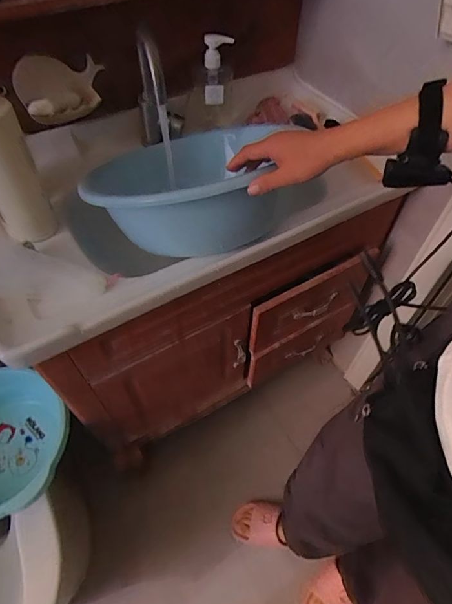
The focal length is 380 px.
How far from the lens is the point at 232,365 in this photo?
3.131 feet

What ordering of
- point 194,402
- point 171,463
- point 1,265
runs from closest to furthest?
point 1,265 < point 194,402 < point 171,463

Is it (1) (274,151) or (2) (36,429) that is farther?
(2) (36,429)

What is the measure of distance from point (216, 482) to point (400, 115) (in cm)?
112.5

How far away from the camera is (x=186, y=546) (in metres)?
1.079

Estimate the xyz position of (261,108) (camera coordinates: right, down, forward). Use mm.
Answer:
(86, -471, 918)

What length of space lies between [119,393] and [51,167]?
488mm

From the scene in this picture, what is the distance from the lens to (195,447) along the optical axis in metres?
1.206

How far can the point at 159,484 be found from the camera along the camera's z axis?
112.7cm

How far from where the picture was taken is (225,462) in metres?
1.219

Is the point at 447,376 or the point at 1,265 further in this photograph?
the point at 1,265

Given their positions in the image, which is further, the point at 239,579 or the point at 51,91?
the point at 239,579

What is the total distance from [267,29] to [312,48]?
13.8 centimetres

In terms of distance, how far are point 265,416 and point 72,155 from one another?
972mm

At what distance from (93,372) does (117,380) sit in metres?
0.059

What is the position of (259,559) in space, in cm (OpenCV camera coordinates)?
(9.3, 70.3, 102.1)

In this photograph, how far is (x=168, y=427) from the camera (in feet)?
3.168

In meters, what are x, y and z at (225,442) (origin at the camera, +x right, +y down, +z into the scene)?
(-0.003, 0.465, 1.239)

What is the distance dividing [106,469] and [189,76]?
1.017 m

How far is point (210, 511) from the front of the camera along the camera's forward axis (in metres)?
1.142

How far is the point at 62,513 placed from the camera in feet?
3.195

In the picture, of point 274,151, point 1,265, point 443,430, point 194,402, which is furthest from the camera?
point 194,402

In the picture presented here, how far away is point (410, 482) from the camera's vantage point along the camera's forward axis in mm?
310
